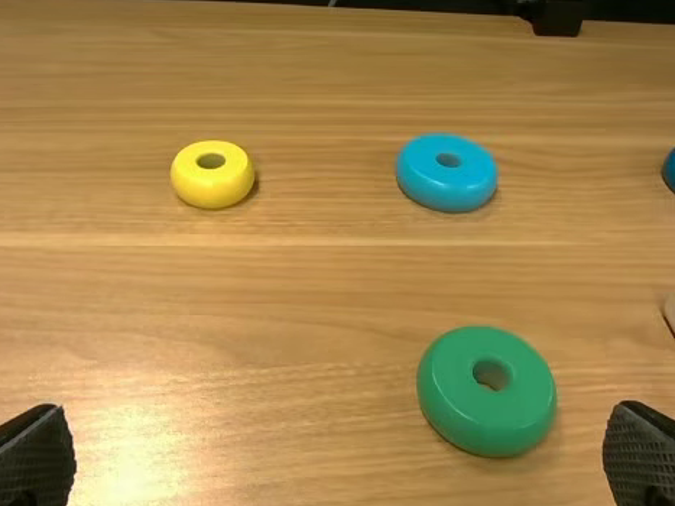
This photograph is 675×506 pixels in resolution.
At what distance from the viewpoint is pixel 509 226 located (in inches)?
13.19

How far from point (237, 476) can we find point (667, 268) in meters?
0.258

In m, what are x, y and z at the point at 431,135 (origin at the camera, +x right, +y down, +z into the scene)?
(0.061, -0.077, 0.367)

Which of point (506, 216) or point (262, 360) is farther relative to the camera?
point (506, 216)

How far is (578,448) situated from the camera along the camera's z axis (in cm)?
23.3

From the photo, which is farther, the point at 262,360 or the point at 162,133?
the point at 162,133

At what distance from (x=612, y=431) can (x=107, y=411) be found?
20.3cm

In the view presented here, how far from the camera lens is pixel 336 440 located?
228mm

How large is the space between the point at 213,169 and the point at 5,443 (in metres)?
0.262

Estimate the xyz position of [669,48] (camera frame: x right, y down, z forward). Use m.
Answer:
(0.331, -0.204, 0.556)

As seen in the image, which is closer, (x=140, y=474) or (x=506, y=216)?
(x=140, y=474)

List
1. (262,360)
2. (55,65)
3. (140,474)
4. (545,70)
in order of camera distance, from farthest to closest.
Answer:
1. (545,70)
2. (55,65)
3. (262,360)
4. (140,474)

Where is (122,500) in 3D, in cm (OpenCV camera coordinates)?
(-7.8, 9.0, 20.4)

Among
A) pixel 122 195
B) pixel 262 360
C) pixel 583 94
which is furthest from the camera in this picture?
pixel 583 94

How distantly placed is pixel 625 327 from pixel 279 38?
1.225 ft

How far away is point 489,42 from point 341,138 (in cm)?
23.1

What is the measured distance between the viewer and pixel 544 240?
329 millimetres

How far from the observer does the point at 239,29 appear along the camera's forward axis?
512 mm

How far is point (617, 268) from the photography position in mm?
315

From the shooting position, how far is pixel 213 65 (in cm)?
45.6

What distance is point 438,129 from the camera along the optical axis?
0.410 meters

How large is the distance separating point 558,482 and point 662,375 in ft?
0.276

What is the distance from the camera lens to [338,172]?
0.362m
